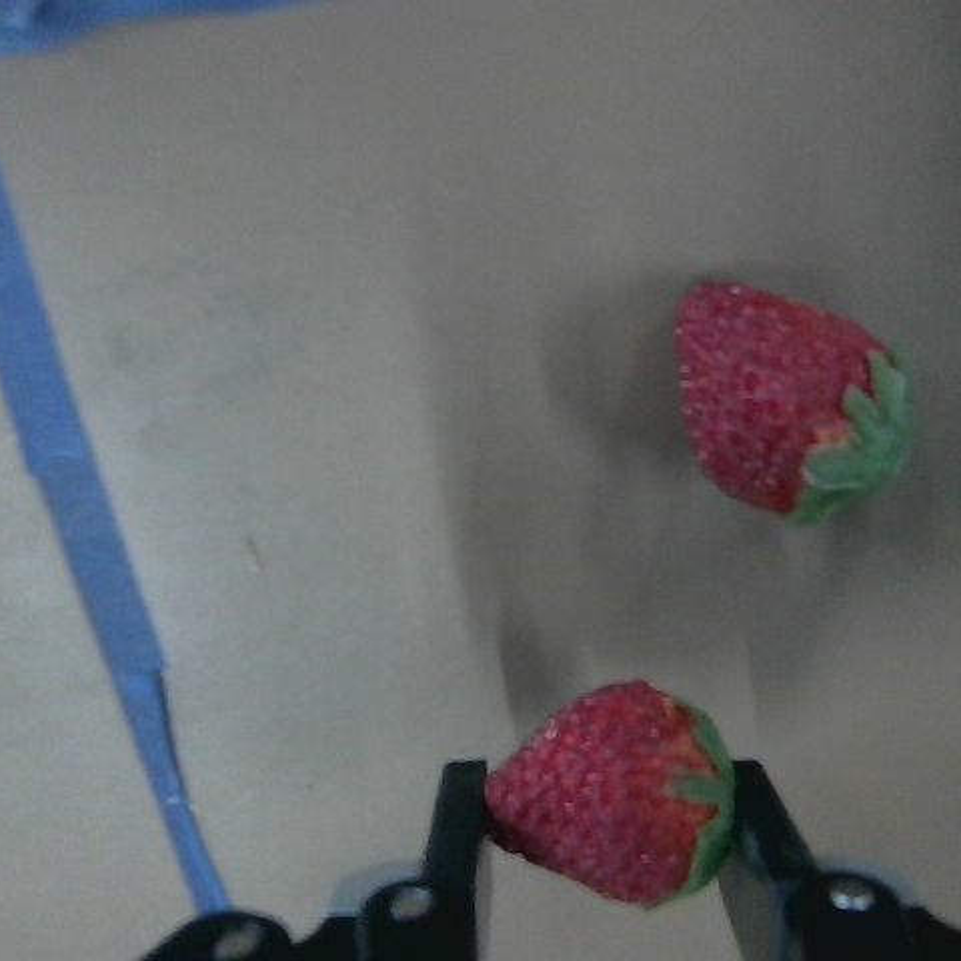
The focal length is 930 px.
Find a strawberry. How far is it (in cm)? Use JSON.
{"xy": [793, 399], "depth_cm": 12.7}
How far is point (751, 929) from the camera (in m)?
0.13
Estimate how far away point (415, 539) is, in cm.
15.9
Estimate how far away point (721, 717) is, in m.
0.18
